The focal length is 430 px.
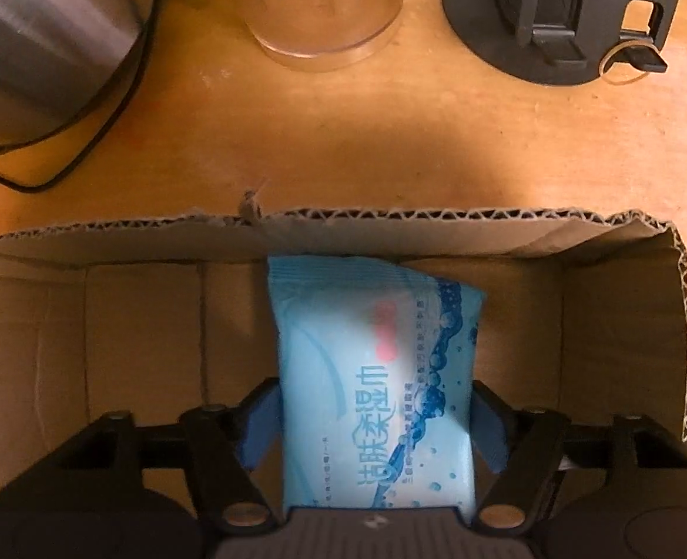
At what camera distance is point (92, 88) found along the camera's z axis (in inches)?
5.62

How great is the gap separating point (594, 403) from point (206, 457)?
0.123 m

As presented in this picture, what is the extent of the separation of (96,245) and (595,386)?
0.173 metres

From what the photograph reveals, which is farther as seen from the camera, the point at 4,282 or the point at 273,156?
the point at 273,156

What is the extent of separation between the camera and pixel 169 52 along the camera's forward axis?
18.4cm

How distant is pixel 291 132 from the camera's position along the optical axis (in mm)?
175

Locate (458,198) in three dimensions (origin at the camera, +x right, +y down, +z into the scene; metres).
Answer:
(0.045, -0.032, 0.166)

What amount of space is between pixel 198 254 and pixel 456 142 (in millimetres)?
109

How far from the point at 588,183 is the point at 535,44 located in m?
0.066

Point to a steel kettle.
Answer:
[10, 15]

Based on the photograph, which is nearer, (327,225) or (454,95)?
(327,225)

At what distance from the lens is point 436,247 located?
0.427 ft

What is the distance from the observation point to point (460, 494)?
12.3 centimetres

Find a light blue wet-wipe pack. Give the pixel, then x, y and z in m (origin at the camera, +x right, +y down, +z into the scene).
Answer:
(375, 368), at (0.009, 0.026, 0.127)

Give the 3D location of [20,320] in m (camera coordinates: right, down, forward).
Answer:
(-0.128, 0.016, 0.137)

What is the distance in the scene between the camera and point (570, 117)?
161 millimetres

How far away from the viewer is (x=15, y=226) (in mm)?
193

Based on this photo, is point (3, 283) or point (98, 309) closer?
point (3, 283)

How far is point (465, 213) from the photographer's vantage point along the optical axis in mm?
95

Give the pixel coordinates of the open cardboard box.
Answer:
(23, 332)
